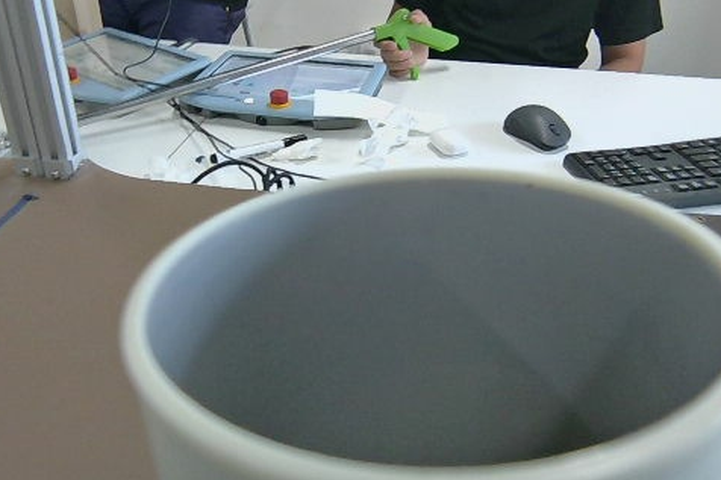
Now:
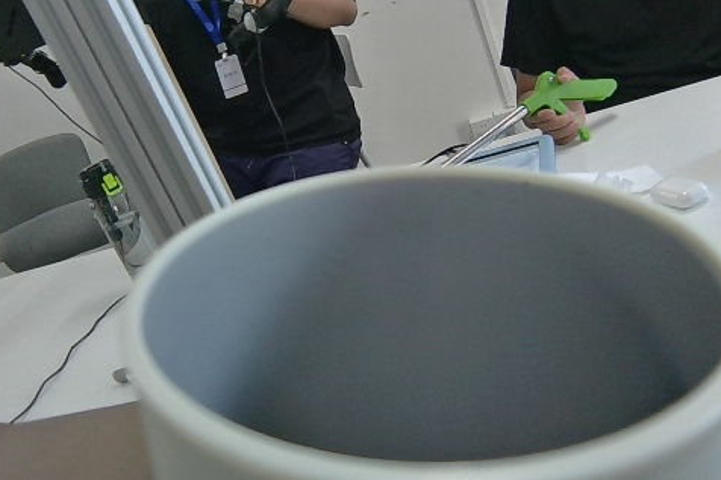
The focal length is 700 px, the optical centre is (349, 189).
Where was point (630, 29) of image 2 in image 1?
[495, 0]
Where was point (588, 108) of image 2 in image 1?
[430, 54]
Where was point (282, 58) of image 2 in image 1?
out of view
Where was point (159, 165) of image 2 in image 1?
out of view
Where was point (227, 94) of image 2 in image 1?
out of view
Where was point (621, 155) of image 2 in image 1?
[432, 100]
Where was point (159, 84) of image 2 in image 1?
out of view
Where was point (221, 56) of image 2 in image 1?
out of view
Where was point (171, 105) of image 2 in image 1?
out of view
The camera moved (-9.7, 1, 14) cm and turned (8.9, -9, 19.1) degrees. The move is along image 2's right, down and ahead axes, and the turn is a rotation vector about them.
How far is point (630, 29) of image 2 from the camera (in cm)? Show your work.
Same point in image 1: (495, 0)
Lens distortion: small
Corrected for the turn = (495, 0) rotated by (-8.9, 9, -19.1) degrees = (552, 51)
Parallax in x = 552 - 630 = -78 px
Pixels from centre = 552 - 349 = 203 px
Depth = (focal length × move right - pixels from centre × move ahead) / parallax = (700 × (-9.7) - 203 × 14) / (-78) = (-6790 - 2842) / (-78) = -9632 / (-78) = 123.5 cm
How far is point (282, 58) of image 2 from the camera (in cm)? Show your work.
Same point in image 1: out of view, so can't triangulate
Depth by eye ≈ 152.7 cm
